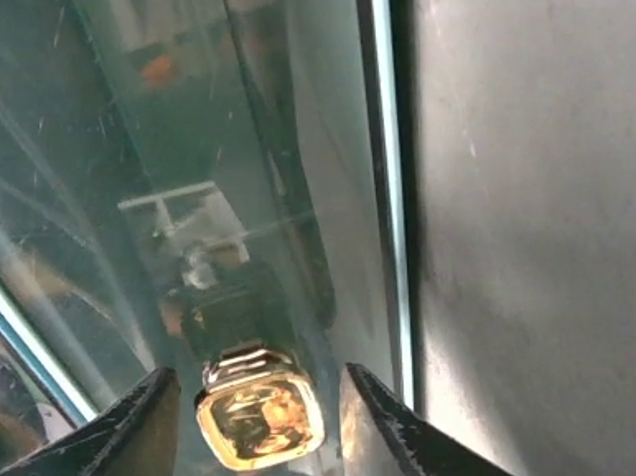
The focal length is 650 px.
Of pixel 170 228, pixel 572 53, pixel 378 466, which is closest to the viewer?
pixel 572 53

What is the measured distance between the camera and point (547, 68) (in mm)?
67

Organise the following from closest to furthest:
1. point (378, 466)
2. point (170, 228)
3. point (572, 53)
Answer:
point (572, 53)
point (378, 466)
point (170, 228)

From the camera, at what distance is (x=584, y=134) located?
0.212 ft

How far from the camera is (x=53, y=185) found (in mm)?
106

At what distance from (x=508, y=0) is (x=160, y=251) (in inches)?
3.04

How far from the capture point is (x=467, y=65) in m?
0.083

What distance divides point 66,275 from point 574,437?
0.292 ft

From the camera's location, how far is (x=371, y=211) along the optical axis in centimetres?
13.1

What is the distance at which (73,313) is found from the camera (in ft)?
0.401

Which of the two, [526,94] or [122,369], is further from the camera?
[122,369]

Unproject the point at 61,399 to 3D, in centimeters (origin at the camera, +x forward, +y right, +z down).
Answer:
(13.6, -5.6, 3.5)

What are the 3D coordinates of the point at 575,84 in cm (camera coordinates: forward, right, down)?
(6.3, 2.4, -1.4)

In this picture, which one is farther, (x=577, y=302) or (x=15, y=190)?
(x=15, y=190)

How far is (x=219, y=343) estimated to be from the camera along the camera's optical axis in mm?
141

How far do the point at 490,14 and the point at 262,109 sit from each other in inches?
1.88

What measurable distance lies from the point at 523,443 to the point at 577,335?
41 millimetres

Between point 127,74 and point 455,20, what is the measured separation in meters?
0.050

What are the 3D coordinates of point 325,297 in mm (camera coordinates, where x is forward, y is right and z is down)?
(143, 1, 13)

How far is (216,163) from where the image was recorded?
11.5 cm

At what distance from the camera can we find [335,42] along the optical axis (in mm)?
106

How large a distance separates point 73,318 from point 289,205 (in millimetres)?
48
